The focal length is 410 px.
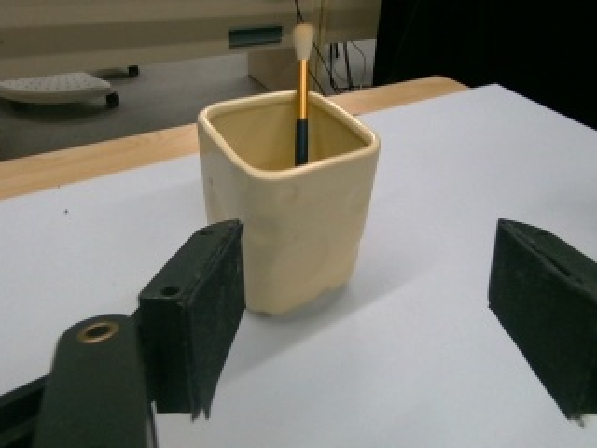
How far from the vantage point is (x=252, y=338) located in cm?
24.4

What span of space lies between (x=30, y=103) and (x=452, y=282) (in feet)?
6.33

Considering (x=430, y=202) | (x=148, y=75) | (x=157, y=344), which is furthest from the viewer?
(x=148, y=75)

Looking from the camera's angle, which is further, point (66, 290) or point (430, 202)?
point (430, 202)

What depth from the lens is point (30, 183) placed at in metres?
0.38

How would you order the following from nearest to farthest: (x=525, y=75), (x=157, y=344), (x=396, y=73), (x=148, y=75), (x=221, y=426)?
(x=157, y=344) < (x=221, y=426) < (x=525, y=75) < (x=396, y=73) < (x=148, y=75)

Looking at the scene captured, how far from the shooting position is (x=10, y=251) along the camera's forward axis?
28.8 cm

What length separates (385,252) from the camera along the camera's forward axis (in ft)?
1.01

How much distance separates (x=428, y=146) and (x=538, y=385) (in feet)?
0.91

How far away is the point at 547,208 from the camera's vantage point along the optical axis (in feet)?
1.19

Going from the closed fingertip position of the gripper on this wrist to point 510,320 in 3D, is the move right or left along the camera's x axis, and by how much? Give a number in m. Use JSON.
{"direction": "right", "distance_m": 0.032}

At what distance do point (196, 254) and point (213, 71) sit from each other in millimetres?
2192

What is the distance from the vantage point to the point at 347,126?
23.3 centimetres

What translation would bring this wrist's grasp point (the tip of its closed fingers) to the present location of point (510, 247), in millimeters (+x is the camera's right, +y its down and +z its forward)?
(32, -2, -22)

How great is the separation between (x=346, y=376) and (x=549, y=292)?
170 millimetres

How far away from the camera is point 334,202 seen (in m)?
0.21

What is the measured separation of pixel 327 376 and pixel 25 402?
7.24 inches

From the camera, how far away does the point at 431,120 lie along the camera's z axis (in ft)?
1.60

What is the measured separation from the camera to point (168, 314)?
6.9 centimetres

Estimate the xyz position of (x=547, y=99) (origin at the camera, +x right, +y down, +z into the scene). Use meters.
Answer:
(0.797, -0.397, 1.238)

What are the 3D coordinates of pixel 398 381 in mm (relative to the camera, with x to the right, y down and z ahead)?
(57, 90, 226)

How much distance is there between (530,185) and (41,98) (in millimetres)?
1726

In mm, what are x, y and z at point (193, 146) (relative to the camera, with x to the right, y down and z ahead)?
(-112, -83, 444)

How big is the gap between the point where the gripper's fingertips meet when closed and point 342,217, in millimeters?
112

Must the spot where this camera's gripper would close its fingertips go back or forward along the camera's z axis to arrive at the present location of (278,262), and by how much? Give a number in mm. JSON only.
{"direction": "forward", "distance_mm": 105}

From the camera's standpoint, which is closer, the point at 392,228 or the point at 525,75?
the point at 392,228
